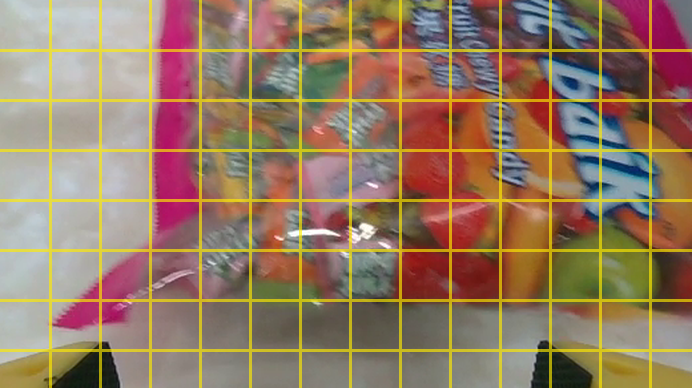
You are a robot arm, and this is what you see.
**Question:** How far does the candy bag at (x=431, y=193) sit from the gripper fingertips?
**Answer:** I estimate 84 mm.

